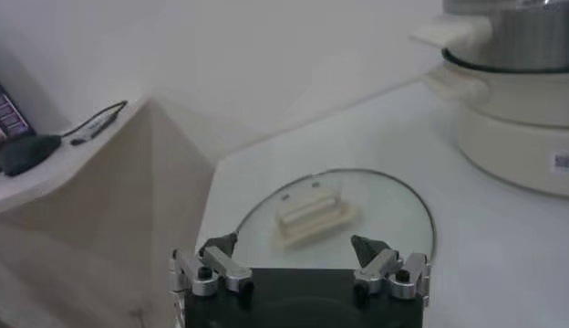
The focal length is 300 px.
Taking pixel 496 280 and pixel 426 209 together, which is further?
pixel 426 209

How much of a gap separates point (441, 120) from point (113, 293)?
1.05 m

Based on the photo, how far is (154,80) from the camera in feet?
2.10

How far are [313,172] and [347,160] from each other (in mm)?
64

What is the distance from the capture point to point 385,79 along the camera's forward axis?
26.26 inches

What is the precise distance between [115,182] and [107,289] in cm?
41.8

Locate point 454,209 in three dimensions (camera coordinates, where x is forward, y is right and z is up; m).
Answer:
(0.359, 0.205, -0.055)

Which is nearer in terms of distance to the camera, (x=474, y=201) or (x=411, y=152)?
(x=474, y=201)

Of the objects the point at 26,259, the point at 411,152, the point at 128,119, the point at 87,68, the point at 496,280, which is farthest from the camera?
the point at 26,259

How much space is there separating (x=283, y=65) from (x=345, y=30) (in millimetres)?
143

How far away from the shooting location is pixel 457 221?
344 millimetres

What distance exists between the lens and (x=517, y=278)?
0.899 ft

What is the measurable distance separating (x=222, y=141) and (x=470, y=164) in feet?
1.69

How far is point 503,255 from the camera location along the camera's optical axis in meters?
0.29

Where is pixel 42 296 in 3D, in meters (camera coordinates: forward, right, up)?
(0.927, -0.760, -0.414)

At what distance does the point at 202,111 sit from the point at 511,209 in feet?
1.92

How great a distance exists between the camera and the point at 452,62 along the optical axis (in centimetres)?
33.9

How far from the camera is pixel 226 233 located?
487 millimetres

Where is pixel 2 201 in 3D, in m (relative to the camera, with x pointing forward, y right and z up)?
(0.368, -0.351, -0.046)

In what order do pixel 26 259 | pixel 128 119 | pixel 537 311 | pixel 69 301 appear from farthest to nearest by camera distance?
pixel 69 301 → pixel 26 259 → pixel 128 119 → pixel 537 311

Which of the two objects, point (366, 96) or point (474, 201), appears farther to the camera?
point (366, 96)

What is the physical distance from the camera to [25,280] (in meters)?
0.88

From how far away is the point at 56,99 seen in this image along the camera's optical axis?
645 millimetres
